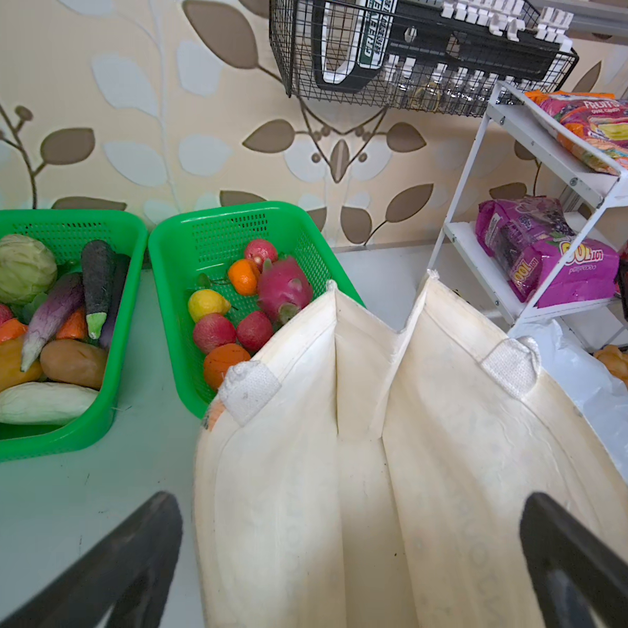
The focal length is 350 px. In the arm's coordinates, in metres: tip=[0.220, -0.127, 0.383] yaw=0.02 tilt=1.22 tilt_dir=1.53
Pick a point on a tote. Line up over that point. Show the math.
Tote: at (379, 446)
Spot straight below the gripper: (288, 627)
Gap right in the image ≈ 0.107 m
Gap up in the image ≈ 0.184 m
Image right, in the arm's axes = (cos(yaw), sin(yaw)) = (cos(0.02), sin(0.02)) = (1.000, 0.020)
Image up, in the arm's axes = (-sin(yaw), cos(yaw)) = (-0.020, 1.000)
Move = gap right × image right + gap up × image up = 0.107 × (1.000, 0.020) + 0.184 × (-0.020, 1.000) = (0.103, 0.186) m
New position = tip + move = (0.220, -0.127) + (0.103, 0.186) = (0.323, 0.059) m
Length of the move = √(0.103² + 0.186²) = 0.213 m
Already lined up (within 0.02 m)? 0.213 ≥ 0.02, so no
